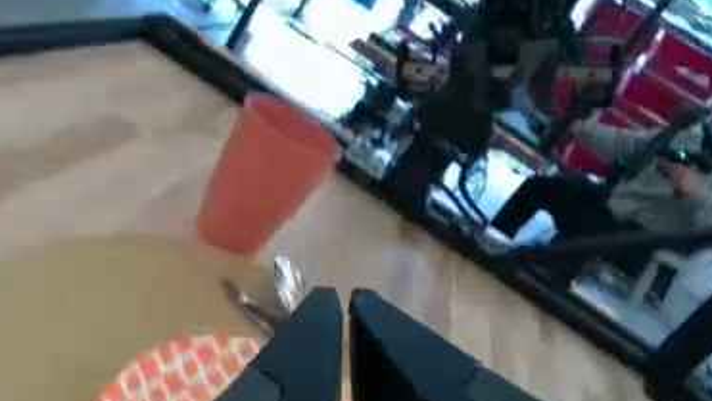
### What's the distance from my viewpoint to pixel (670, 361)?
732 mm

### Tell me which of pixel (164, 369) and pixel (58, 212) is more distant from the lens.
Pixel (58, 212)

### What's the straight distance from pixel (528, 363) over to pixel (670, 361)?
225 mm

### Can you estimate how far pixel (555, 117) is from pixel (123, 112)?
384 mm

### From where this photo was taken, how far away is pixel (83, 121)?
496 mm

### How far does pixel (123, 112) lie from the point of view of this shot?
552 mm

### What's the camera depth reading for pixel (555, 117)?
558 mm

